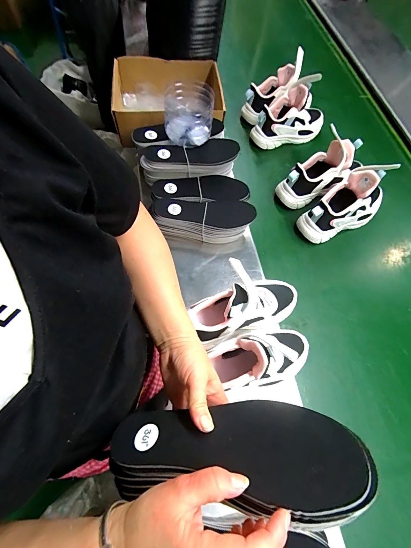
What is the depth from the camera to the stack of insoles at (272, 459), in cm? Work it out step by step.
Edge pixels: (112, 434), (379, 481)
Real size parallel to the image plane: about 26.0 cm
Size in pixels = sqrt((379 - 112)^2 + (481 - 434)^2) = 271 px
Focal length: about 270 px
Distance from the camera = focal length * real size / size in pixels = 270 * 26.0 / 271 = 25.9 cm
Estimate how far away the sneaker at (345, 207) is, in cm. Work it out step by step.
Edge pixels: (306, 240), (384, 172)
Real size parallel to the image plane: about 23.3 cm
Size in pixels = sqrt((384 - 306)^2 + (240 - 172)^2) = 103 px
Distance from the camera = focal length * real size / size in pixels = 270 * 23.3 / 103 = 61.1 cm
